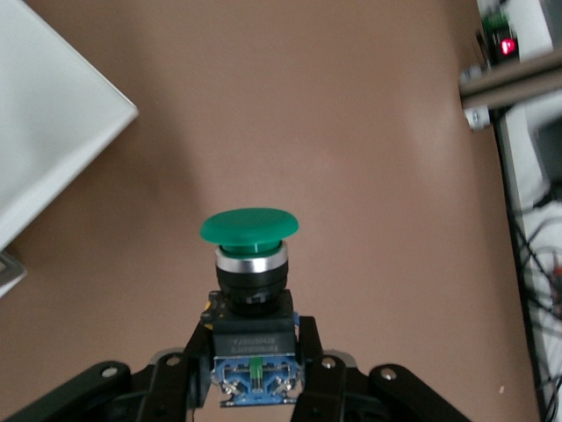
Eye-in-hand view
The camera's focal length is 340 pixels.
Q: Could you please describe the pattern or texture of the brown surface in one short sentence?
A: The brown surface looks smooth and plain, with no obvious pattern.
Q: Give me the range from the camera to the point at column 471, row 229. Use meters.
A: 0.474 m
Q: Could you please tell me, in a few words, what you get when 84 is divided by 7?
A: It is 12.
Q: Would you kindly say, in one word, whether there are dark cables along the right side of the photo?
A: Yes
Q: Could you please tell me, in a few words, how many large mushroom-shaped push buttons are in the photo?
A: Just one.
